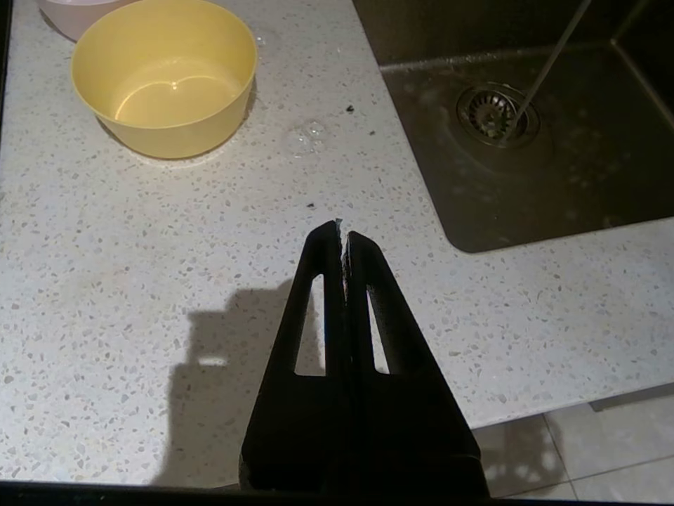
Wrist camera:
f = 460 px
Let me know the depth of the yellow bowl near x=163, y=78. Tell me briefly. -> Estimated at 35.4 cm.
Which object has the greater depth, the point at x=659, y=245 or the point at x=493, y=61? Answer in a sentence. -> The farther one is the point at x=493, y=61.
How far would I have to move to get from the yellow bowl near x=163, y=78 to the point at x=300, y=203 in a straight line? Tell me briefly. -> 16.0 cm or so.
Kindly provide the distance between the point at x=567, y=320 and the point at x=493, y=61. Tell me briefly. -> roughly 54.4 cm
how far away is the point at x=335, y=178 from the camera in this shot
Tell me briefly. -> Looks like 32.5 cm.
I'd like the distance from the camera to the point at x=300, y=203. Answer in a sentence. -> It's 31.2 cm away.
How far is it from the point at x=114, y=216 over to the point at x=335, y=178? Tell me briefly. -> Looks like 15.2 cm.
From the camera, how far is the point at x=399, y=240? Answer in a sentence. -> It's about 31.3 cm away.
